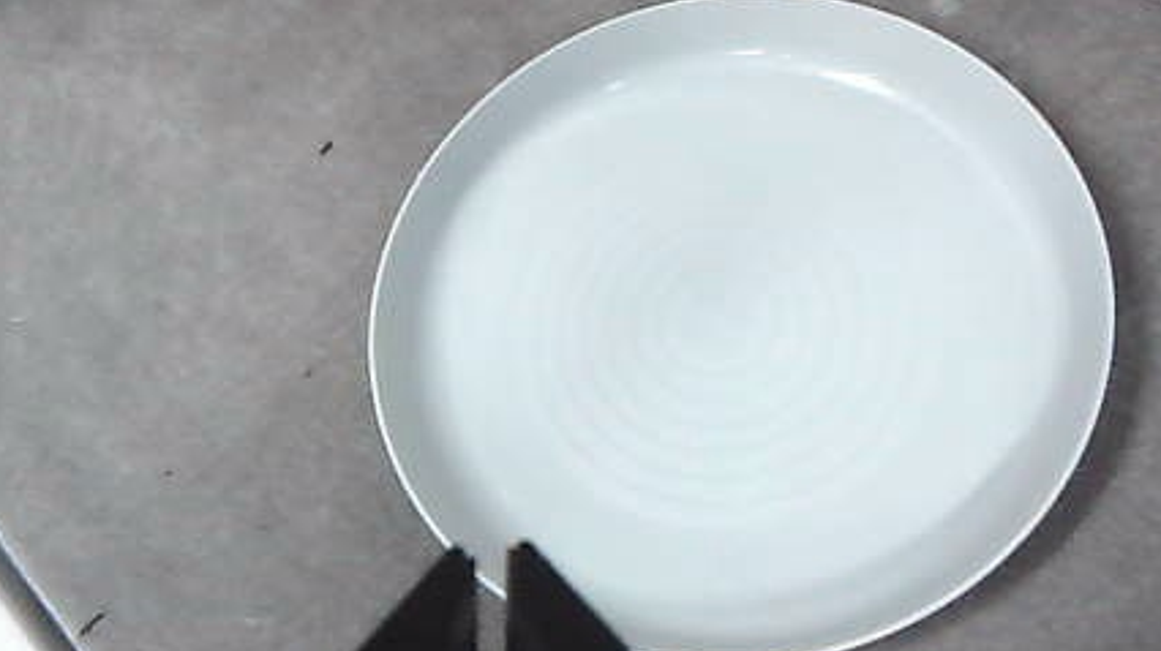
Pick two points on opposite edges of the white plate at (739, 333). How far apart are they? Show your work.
True size ≈ 18.4 cm
Opposite edges: (421, 177), (1069, 471)
Size in the image = sqrt((1069 - 421)^2 + (471 - 177)^2) = 712 px
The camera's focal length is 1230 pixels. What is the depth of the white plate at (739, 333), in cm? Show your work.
Distance = focal length * true size / size in the image = 1230 * 18.4 / 712 = 31.8 cm
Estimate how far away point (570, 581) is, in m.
0.307
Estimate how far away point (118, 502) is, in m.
0.361
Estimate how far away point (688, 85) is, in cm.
35.8
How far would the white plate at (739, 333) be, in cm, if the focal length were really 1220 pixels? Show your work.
Distance = focal length * true size / size in the image = 1220 * 18.4 / 712 = 31.5 cm
